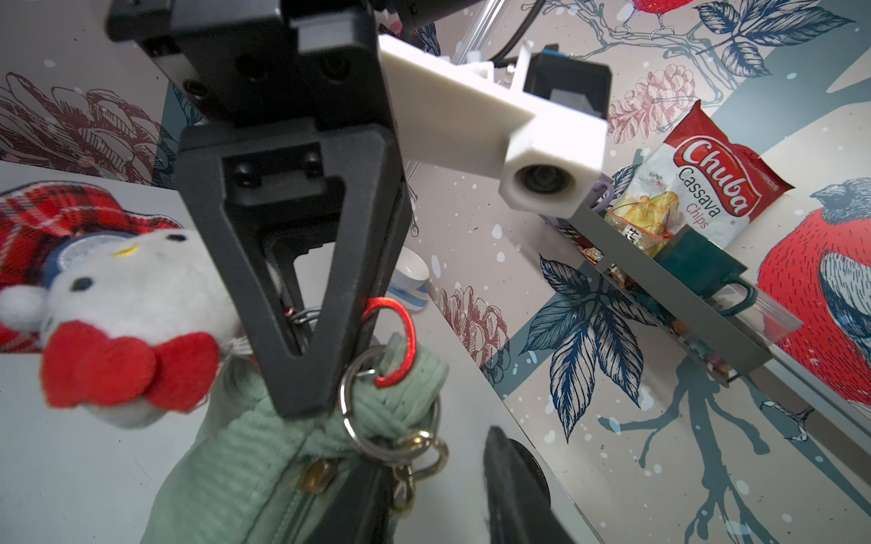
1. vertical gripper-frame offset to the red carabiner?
35 millimeters up.
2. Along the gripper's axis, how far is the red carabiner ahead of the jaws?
20 millimeters.
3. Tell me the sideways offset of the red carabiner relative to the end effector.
20 millimeters to the left.
